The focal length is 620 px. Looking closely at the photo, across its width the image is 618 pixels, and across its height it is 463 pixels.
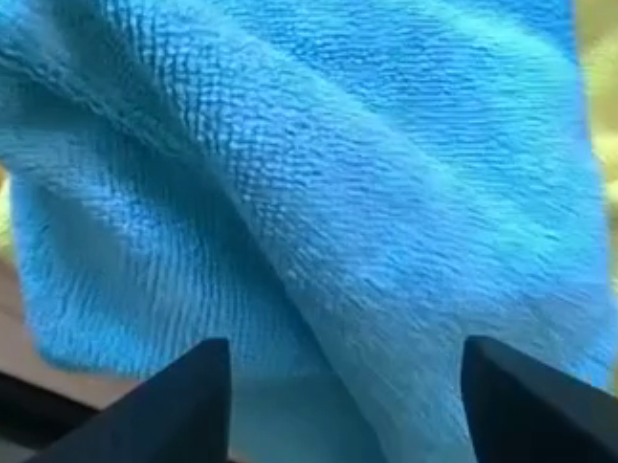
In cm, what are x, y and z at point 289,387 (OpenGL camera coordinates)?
(-0.5, -3.8, -15.1)

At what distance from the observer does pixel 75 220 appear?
128 mm

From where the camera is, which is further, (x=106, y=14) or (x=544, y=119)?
(x=544, y=119)

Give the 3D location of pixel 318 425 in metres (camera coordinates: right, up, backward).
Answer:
(0.002, -0.050, -0.159)

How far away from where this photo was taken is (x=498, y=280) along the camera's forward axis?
5.36 inches

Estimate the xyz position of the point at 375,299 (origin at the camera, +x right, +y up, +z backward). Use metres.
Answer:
(0.014, -0.014, -0.128)

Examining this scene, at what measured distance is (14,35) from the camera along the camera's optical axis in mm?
109

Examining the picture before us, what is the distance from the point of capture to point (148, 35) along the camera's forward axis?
110mm

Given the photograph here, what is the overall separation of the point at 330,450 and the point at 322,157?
8.3 centimetres

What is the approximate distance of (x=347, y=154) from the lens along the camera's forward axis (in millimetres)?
126

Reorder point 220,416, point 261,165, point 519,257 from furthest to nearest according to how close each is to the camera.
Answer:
point 519,257
point 261,165
point 220,416

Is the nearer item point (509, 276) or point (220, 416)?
point (220, 416)

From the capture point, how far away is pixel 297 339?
5.61 inches

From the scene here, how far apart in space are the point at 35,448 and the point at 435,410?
132mm

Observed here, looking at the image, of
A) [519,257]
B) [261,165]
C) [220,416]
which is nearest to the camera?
[220,416]

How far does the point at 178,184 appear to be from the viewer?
0.127m

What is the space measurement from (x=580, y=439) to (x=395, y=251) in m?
0.065

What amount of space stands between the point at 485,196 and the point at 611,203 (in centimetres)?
4.8

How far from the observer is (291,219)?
12.2cm

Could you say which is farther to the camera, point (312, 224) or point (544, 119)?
point (544, 119)

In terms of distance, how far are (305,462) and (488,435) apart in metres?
0.086

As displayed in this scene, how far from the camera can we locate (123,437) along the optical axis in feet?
0.222

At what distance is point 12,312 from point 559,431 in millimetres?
158
